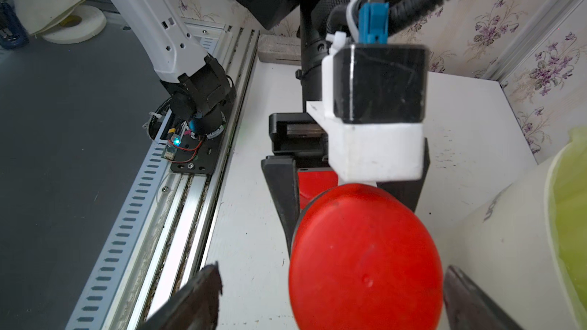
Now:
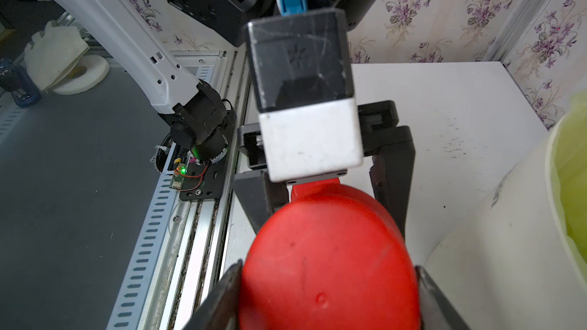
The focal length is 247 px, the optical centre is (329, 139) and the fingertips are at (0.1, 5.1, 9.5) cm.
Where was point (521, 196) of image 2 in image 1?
[518, 216]
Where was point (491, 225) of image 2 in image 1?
[482, 238]
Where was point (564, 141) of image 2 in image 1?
[562, 170]
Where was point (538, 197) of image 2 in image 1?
[535, 220]
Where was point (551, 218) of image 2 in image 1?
[546, 241]
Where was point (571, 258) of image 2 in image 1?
[561, 279]
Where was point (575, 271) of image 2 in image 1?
[562, 291]
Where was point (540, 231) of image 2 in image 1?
[533, 251]
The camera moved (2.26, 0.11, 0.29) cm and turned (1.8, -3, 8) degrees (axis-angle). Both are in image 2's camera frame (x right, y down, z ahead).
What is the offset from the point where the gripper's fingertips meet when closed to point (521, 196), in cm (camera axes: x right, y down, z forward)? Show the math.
Same point in image 1: (518, 216)
Lens distortion: small
Without the rotation = (518, 216) rotated by (-1.8, 3, -8) degrees = (551, 199)
Parallax in x = 551 - 521 = 30 px
Pixels from centre = 551 - 329 = 222 px
Depth = (focal length * move right - pixels from centre * move ahead) / parallax = (247 * 2.26 - 222 * 0.29) / 30 = (558.22 - 64.38) / 30 = 493.84 / 30 = 16.5 cm
Right of the camera ≈ 12.9 cm
Down from the camera ≈ 3.6 cm
Offset = (right, down, depth) - fingertips = (12.9, 3.6, 16.5) - (0.1, 5.1, 9.5) = (12.8, -1.5, 7.0) cm
Between the fingers? no
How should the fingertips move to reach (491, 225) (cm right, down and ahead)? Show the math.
Same point in image 1: (482, 238)
Lens distortion: small
Without the rotation = (482, 238) rotated by (-1.8, 3, -8) degrees = (516, 227)
Parallax in x = 516 - 491 = 25 px
Pixels from centre = 516 - 329 = 187 px
Depth = (focal length * move right - pixels from centre * move ahead) / parallax = (247 * 2.26 - 187 * 0.29) / 25 = (558.22 - 54.23) / 25 = 503.99 / 25 = 20.2 cm
Right of the camera ≈ 13.3 cm
Down from the camera ≈ 6.6 cm
Offset = (right, down, depth) - fingertips = (13.3, 6.6, 20.2) - (0.1, 5.1, 9.5) = (13.2, 1.5, 10.7) cm
Between the fingers? no
